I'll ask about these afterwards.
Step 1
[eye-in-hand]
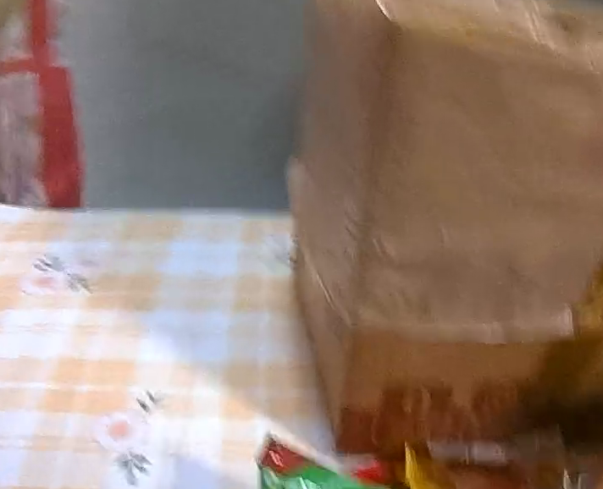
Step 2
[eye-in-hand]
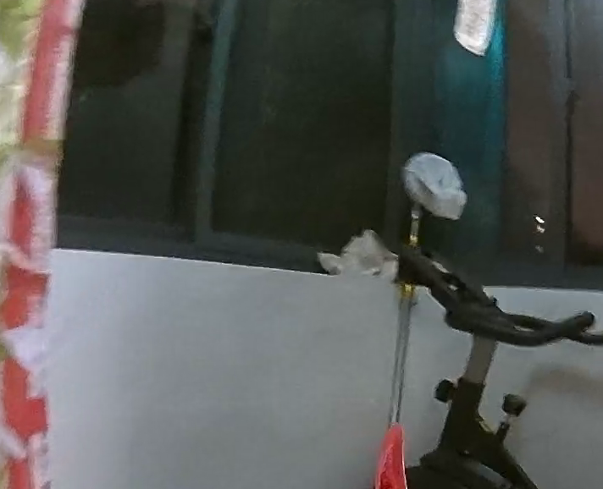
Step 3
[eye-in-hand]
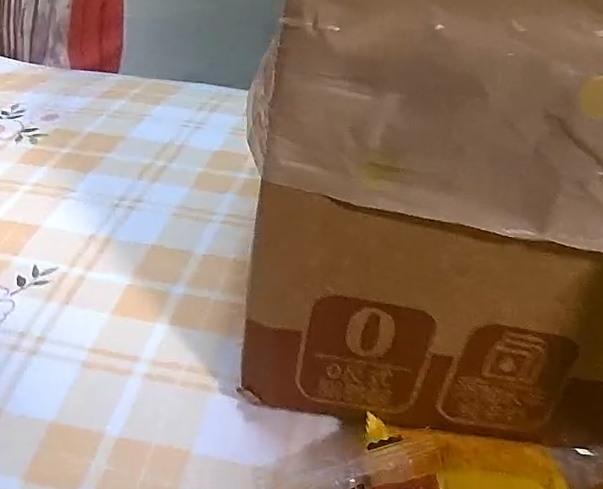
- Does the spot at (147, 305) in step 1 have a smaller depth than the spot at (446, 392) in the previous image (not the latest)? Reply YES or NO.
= YES
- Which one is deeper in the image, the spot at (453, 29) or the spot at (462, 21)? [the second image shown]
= spot at (453, 29)
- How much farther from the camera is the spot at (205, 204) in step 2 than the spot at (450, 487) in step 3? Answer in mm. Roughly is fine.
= 1264
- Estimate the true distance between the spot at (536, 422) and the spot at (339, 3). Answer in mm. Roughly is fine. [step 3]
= 138
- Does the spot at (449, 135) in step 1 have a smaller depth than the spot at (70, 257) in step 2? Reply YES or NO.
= YES
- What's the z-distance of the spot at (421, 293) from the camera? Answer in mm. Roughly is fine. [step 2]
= 1749
